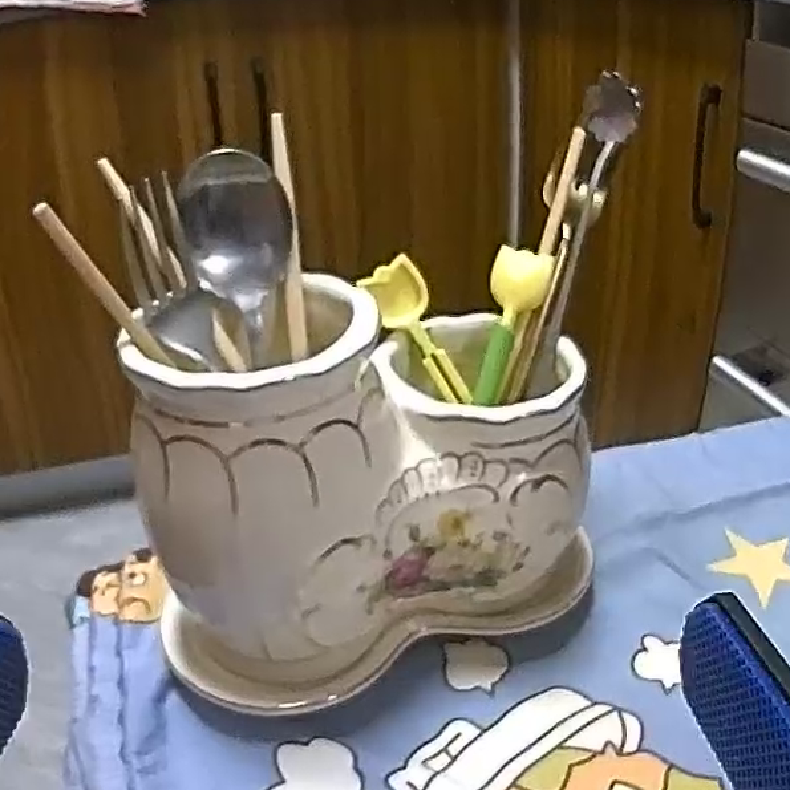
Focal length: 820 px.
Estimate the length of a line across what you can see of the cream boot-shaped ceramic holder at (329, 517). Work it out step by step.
True span ≈ 16.2 cm
Edges: (145, 522), (589, 440)
Span in the image = √((589 - 145)² + (522 - 440)²) = 452 px
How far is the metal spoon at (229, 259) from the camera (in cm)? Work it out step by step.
True span ≈ 3.5 cm
Edges: (192, 268), (291, 246)
Span in the image = √((291 - 192)² + (268 - 246)²) = 101 px
Depth = focal length · true span / span in the image = 820 · 3.5 / 101 = 28.4 cm
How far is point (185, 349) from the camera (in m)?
0.270
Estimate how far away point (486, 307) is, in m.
1.292
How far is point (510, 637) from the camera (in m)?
0.333
